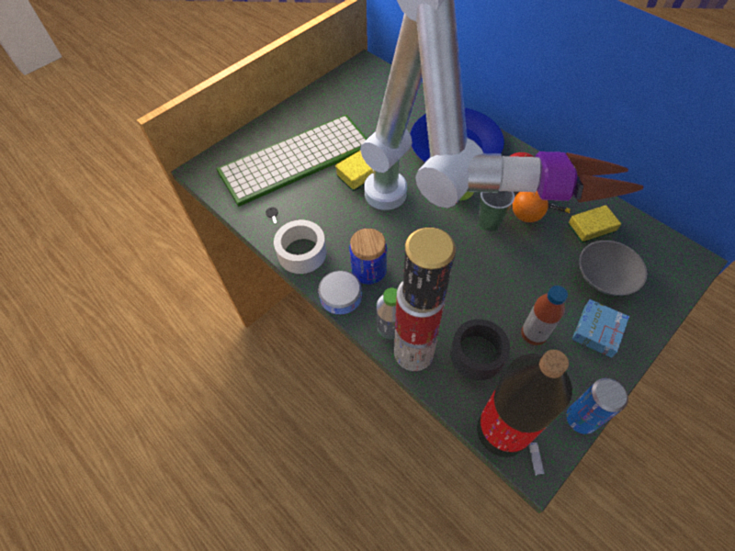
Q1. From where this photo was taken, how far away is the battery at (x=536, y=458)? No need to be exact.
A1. 33 in.

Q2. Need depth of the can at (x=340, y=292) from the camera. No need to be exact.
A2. 39 in.

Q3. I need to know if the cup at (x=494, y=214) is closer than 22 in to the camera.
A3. No.

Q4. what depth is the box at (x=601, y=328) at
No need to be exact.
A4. 37 in.

